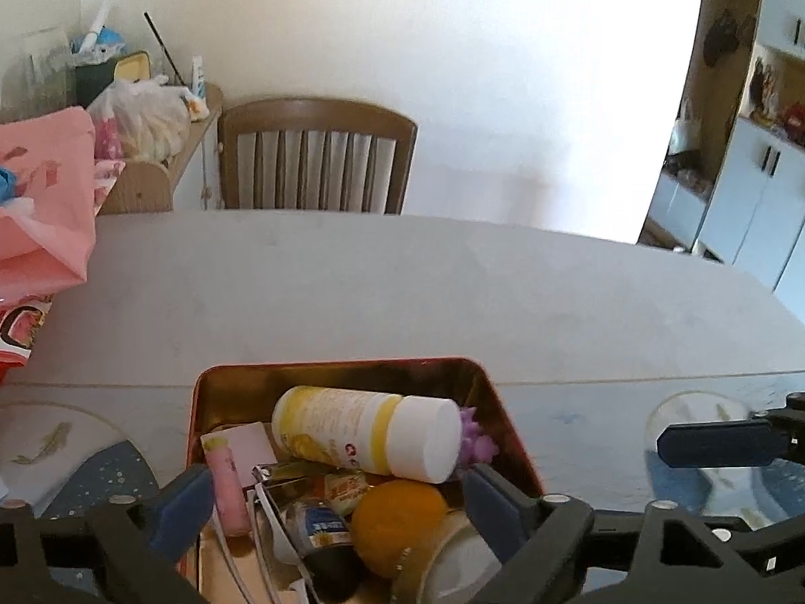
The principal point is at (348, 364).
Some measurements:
Input: What is the position of the orange ball expressed in the camera frame? Axes: x right, y down, z forward. Answer in centimetres.
Output: (2.7, 8.0, 23.6)
Input: Find the white bottle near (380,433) in the camera frame (x right, y down, z forward) and report its coordinates in centimetres.
Output: (2.0, 4.1, 25.1)
